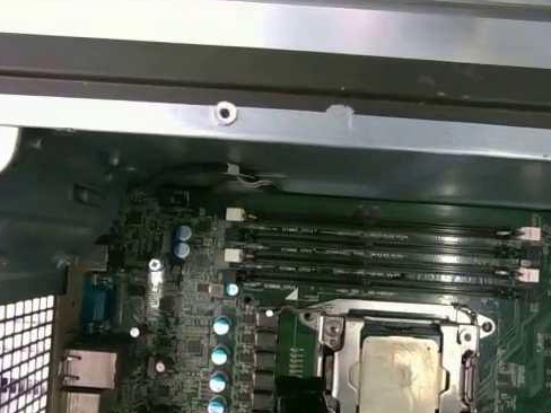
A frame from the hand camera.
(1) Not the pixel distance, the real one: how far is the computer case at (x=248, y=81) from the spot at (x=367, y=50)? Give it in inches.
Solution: ~8.1in
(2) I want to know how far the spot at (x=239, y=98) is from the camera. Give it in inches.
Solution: ~3.6in
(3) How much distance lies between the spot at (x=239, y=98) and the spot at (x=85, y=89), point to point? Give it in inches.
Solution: ~1.2in
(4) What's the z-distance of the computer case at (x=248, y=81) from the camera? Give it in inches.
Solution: ~3.5in
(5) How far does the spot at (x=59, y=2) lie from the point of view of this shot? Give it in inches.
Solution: ~10.6in
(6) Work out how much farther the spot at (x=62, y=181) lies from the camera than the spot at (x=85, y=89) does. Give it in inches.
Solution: ~1.9in
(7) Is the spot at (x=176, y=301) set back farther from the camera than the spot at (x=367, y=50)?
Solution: No
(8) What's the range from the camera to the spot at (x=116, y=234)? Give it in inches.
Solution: ~9.2in
